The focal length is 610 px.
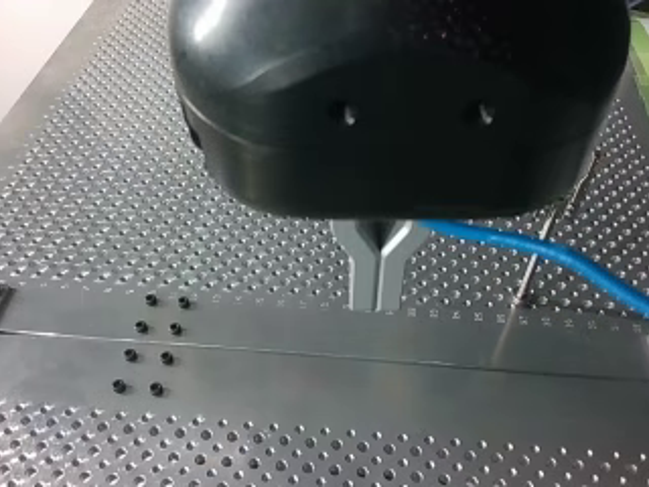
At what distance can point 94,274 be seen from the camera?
1.915ft

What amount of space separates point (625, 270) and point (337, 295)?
0.281 meters

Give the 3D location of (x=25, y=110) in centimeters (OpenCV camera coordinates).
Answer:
(-36.8, -16.3, 77.2)

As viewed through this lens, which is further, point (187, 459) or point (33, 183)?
point (33, 183)

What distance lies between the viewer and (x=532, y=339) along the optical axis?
53.6 centimetres

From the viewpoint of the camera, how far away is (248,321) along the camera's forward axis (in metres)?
0.547

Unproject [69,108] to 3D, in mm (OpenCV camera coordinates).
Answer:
(-315, -167, 776)

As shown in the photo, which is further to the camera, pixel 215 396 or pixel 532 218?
pixel 532 218

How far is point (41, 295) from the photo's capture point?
1.854 feet

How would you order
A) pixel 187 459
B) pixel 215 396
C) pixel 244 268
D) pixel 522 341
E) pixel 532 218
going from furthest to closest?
1. pixel 532 218
2. pixel 244 268
3. pixel 522 341
4. pixel 215 396
5. pixel 187 459

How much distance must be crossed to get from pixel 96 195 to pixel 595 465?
0.537 meters

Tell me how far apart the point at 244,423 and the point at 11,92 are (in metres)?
1.674

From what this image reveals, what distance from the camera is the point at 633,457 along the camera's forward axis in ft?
1.511

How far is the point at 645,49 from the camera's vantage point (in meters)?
0.903

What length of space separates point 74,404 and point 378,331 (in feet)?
0.839

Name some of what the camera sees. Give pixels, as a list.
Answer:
- blue cable (583, 268)

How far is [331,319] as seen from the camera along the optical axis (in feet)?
1.802

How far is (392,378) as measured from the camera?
0.507m
